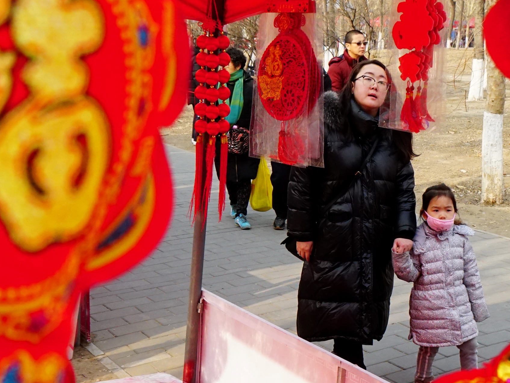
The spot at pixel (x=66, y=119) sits 952 millimeters from the camera.
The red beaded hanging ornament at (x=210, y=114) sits 2394 millimeters from the camera.
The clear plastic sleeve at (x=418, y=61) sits 2186 millimeters from the camera.
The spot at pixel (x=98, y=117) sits 964 millimeters from the camera.
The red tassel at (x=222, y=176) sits 2625 millimeters from the camera.
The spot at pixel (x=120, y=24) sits 970 millimeters from the camera.
